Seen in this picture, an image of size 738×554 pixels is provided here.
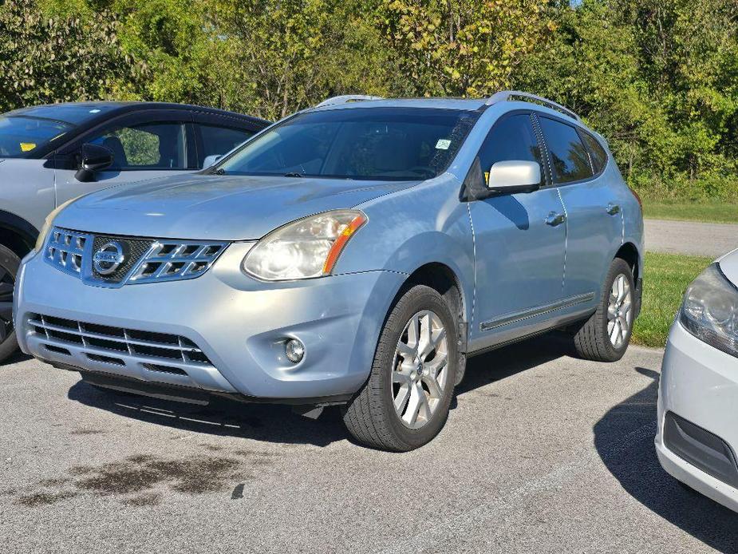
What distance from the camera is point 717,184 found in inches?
1273

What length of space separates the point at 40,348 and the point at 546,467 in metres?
2.44

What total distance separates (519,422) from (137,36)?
112 ft

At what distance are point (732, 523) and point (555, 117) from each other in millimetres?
3445

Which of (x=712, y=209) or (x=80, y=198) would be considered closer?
(x=80, y=198)

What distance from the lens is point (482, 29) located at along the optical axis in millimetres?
17422

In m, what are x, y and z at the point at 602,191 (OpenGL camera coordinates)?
(1.60, 0.59, -6.81)

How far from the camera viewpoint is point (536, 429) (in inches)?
205

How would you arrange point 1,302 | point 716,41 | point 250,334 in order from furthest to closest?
point 716,41 > point 1,302 > point 250,334

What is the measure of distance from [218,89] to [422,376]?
98.0 ft

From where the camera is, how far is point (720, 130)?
35.2 m

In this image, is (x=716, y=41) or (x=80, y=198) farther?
(x=716, y=41)

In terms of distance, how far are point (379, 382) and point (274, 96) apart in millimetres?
25736

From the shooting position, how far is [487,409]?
5.63m

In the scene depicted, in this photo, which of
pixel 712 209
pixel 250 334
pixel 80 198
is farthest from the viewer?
pixel 712 209

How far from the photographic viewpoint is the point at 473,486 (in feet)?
14.0

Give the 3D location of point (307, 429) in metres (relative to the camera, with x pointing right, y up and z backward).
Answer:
(-0.32, -0.78, -5.13)

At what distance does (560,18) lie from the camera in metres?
32.9

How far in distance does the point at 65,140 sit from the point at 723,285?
187 inches

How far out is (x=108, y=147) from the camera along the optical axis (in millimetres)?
7062

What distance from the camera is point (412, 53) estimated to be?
18.7 metres

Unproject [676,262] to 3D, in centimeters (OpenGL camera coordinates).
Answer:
(405, 19, -1316)

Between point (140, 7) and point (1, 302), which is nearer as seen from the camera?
point (1, 302)
